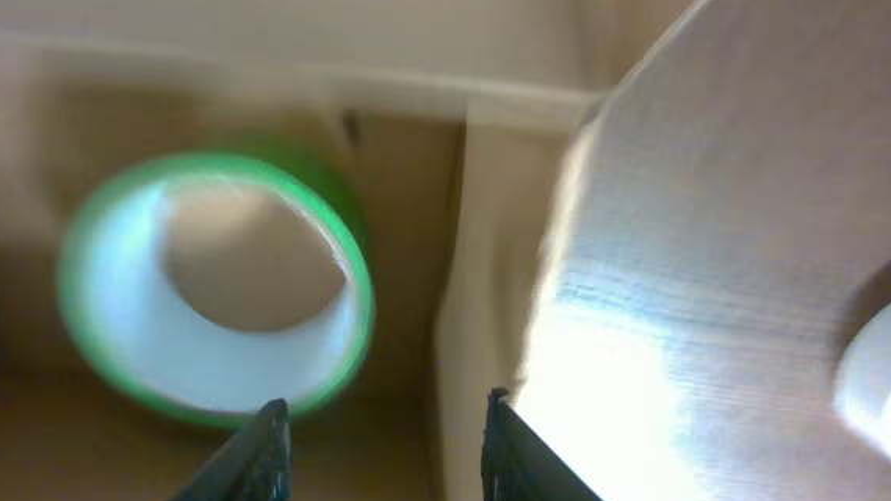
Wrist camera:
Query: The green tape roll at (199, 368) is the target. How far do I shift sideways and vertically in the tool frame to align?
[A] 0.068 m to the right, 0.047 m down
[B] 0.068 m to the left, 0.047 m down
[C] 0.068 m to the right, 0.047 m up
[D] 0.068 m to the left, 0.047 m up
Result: [B] 0.068 m to the left, 0.047 m down
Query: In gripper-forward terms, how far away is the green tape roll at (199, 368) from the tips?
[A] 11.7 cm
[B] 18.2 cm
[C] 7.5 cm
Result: [C] 7.5 cm
